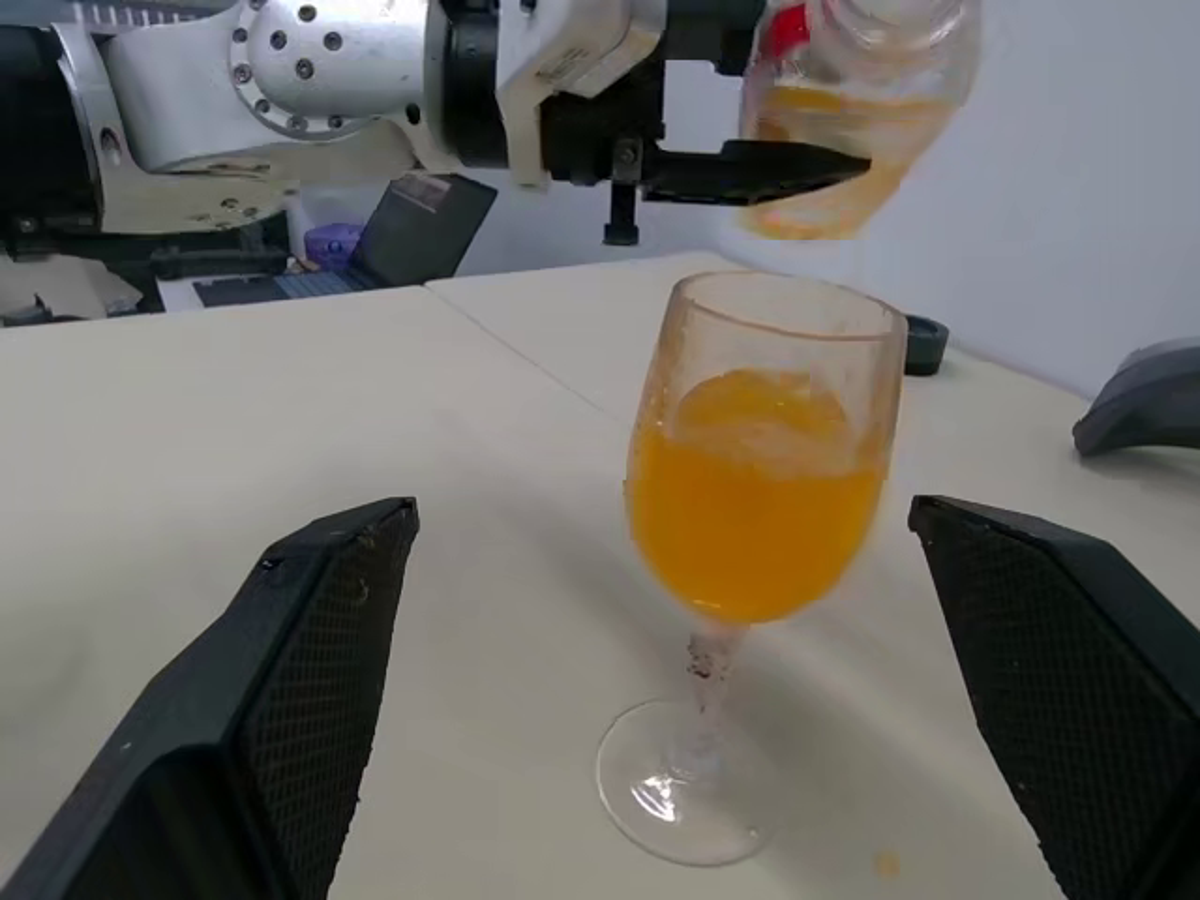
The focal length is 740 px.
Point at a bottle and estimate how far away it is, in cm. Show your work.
Position in the image: (852, 75)
Edge pixels: (741, 120), (947, 120)
Size in pixels = 947 - 741 = 206 px
Physical size ≈ 6.2 cm
Depth = focal length * physical size / size in pixels = 740 * 6.2 / 206 = 22.3 cm
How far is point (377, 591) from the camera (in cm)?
8.7
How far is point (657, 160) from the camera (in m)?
0.24
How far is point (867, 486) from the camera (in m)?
0.19
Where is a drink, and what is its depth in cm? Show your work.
Position in the image: (752, 488)
Edge pixels: (642, 549), (861, 440)
Size in pixels = sqrt((861 - 642)^2 + (549 - 440)^2) = 245 px
Physical size ≈ 6.4 cm
Depth = focal length * physical size / size in pixels = 740 * 6.4 / 245 = 19.3 cm
